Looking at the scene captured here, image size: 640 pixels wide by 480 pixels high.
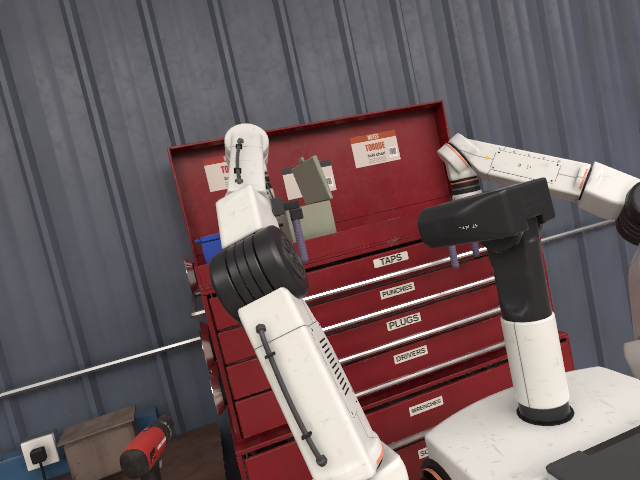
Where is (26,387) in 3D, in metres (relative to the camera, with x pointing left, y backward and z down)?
(0.906, -1.369, 0.455)

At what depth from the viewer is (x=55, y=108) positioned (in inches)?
55.48

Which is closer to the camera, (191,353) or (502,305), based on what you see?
(502,305)

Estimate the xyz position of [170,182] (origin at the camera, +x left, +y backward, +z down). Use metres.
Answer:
(0.509, -1.509, -0.196)

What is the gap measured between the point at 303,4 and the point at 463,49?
26.65 inches

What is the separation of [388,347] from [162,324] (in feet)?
2.649

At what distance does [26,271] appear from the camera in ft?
4.575

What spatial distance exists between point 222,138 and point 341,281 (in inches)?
24.48

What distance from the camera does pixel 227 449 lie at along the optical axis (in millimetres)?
1579

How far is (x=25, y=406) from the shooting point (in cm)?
140.5

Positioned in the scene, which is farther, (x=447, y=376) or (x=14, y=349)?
(x=14, y=349)

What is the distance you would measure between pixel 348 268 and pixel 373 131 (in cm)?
67.8

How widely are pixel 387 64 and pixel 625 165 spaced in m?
1.244

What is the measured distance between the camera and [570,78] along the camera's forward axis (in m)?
1.952

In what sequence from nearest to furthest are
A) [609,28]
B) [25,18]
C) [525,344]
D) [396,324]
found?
[525,344], [396,324], [25,18], [609,28]

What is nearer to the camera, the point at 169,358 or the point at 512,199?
the point at 512,199

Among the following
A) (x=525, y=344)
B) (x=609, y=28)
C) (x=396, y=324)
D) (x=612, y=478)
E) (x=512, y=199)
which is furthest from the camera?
(x=609, y=28)

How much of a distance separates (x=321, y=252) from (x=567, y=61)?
1.580 m

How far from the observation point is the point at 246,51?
156.8 centimetres

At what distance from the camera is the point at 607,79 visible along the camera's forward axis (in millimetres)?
2013

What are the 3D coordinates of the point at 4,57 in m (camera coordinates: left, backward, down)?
(0.968, -1.361, -0.560)

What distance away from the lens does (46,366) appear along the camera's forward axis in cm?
141.9

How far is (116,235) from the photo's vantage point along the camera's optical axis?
4.811 feet
